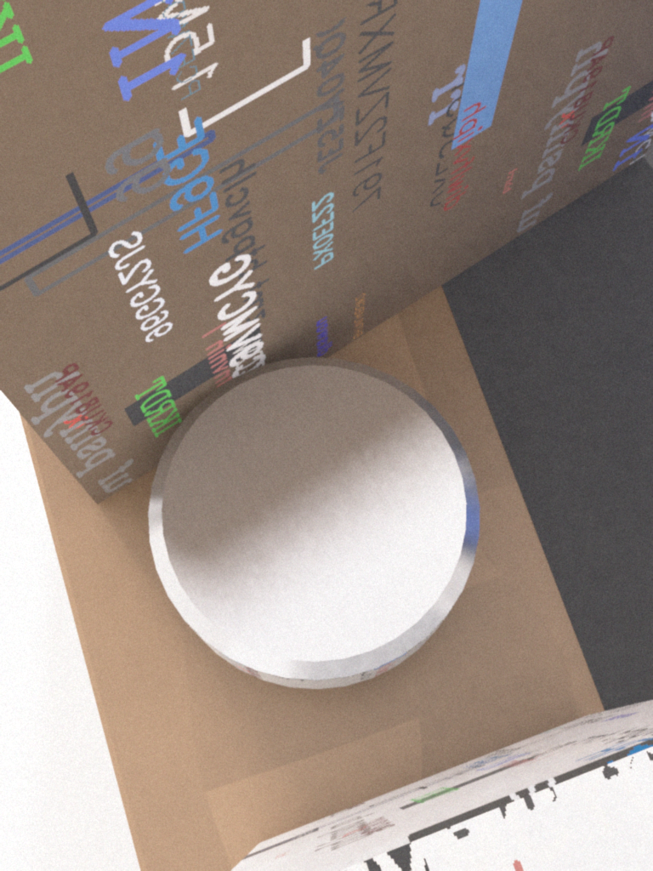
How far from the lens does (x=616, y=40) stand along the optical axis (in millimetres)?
243

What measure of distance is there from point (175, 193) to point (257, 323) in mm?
72

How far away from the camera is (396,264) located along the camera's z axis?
277 mm

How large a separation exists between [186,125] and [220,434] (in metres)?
0.11

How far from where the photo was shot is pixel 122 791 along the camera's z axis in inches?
10.58

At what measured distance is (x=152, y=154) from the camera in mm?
171

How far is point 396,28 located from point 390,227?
0.07 m

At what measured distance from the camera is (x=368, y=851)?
11.7 cm

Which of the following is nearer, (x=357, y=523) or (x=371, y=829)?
(x=371, y=829)

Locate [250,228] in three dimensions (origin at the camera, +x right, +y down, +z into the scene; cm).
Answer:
(-1.6, -4.3, 21.2)

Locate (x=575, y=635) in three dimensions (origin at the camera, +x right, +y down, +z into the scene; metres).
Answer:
(0.069, 0.055, 0.281)

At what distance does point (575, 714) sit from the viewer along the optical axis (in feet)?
0.90

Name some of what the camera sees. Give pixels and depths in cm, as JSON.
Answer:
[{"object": "can", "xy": [314, 521], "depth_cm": 25.5}]

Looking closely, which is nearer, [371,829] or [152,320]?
[371,829]

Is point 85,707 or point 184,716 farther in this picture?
point 85,707

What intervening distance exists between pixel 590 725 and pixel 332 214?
0.405ft

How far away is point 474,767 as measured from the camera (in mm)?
221

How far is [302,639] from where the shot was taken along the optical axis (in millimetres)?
246
